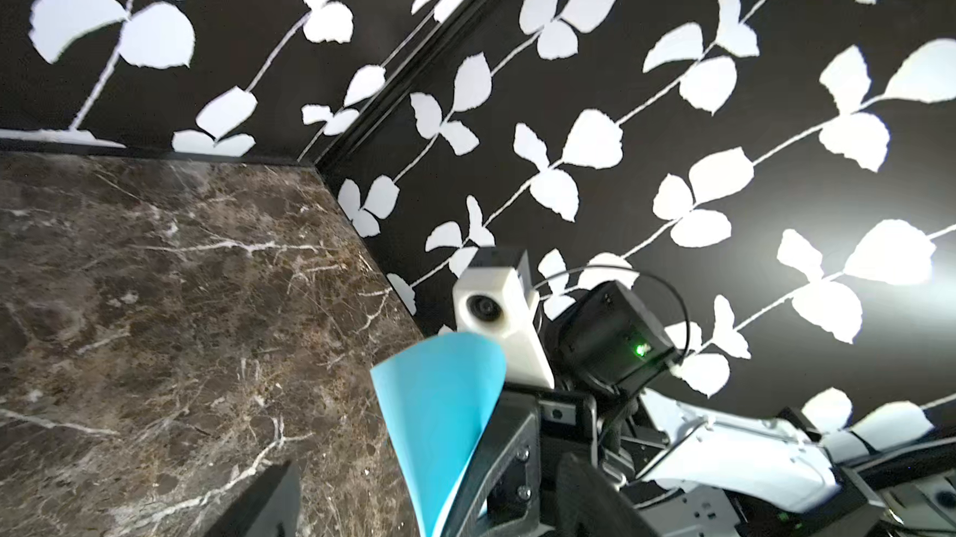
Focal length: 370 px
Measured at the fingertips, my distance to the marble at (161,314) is 15.9 inches.
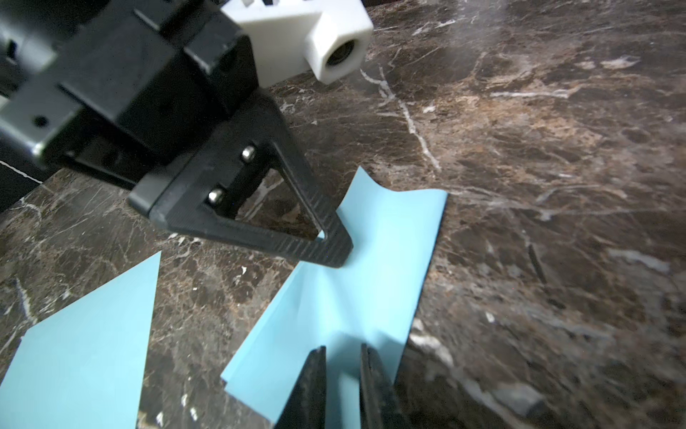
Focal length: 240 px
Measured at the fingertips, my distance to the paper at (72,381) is 6.9 inches.
